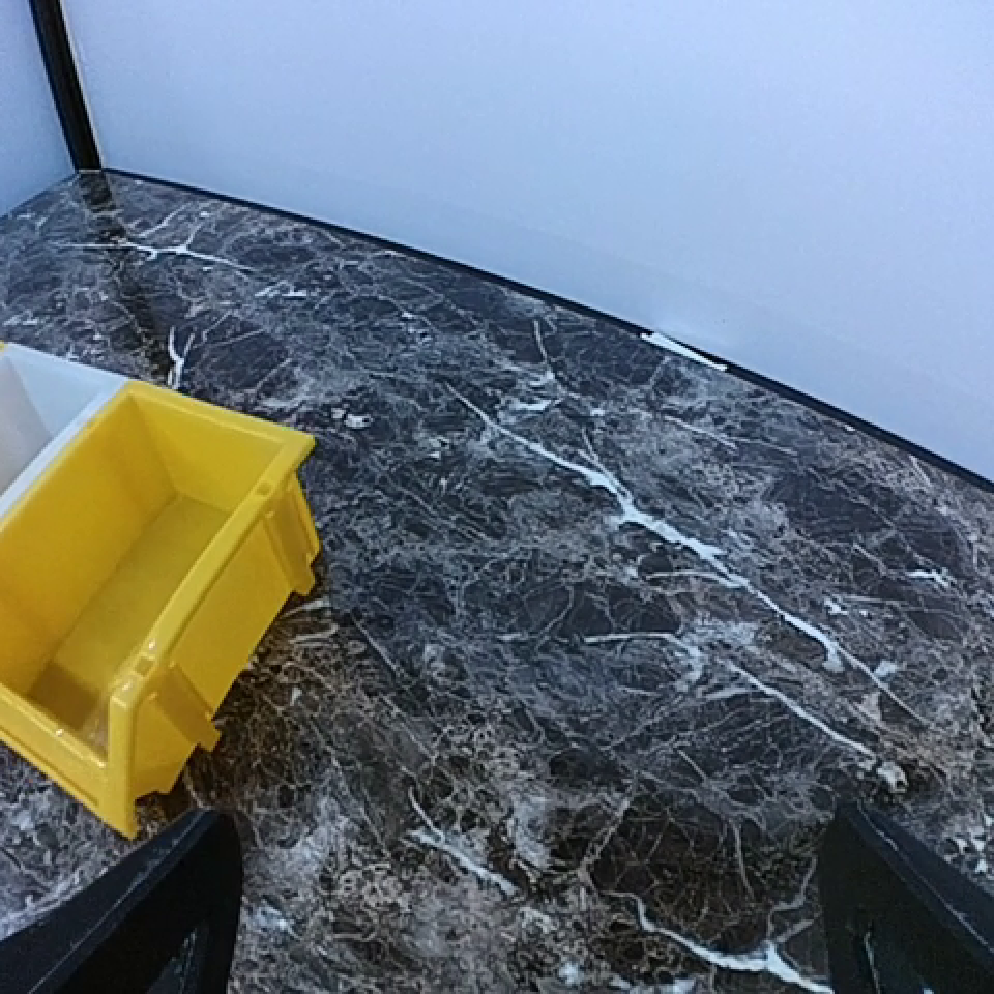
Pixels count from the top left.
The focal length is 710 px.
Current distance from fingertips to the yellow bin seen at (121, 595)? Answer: Roughly 30.5 centimeters.
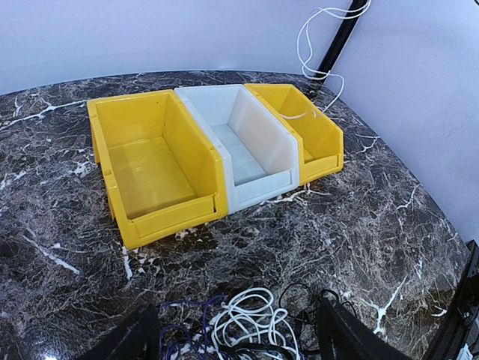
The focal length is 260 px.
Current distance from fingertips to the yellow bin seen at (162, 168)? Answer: Roughly 27.2 centimeters.
